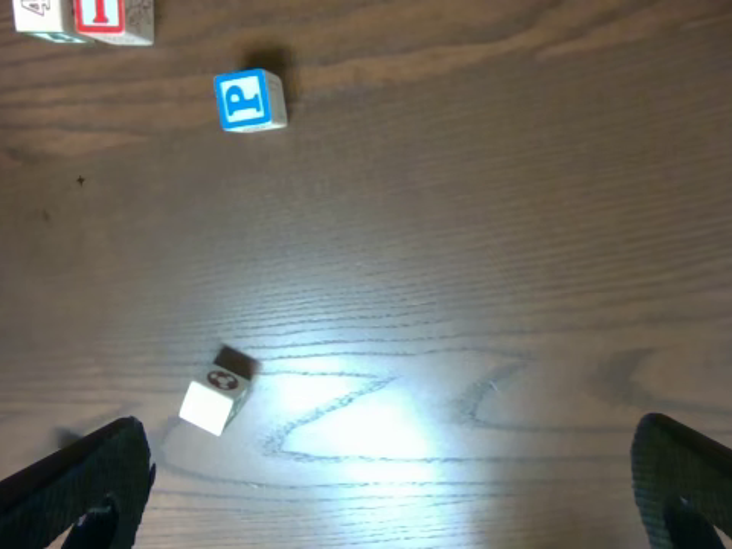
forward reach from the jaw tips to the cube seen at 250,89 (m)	0.217
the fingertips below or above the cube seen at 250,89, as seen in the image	below
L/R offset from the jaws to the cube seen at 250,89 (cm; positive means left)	+7.4
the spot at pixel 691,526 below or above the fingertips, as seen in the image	below
